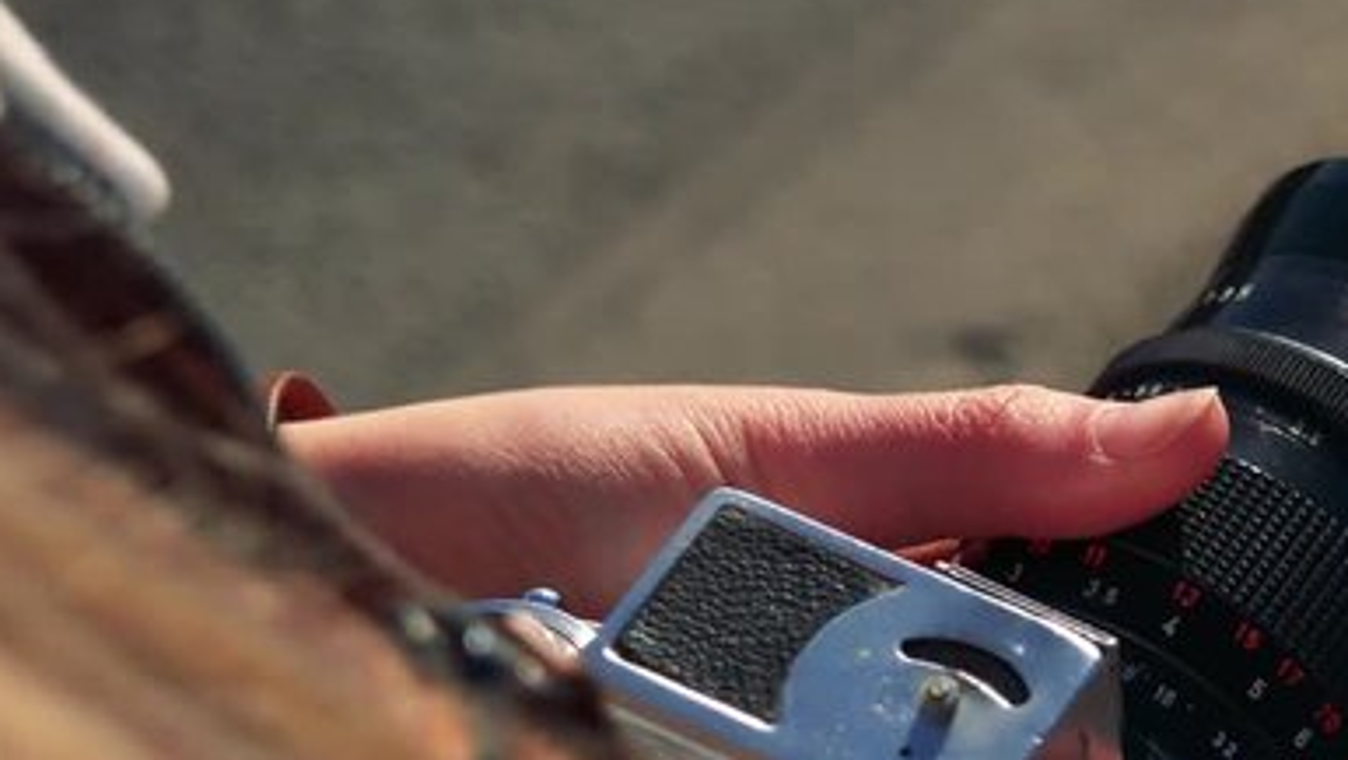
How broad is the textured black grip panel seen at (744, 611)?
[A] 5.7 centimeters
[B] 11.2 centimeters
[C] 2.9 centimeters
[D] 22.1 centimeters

C

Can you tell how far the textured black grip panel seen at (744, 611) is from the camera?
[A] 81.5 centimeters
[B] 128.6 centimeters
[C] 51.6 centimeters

C

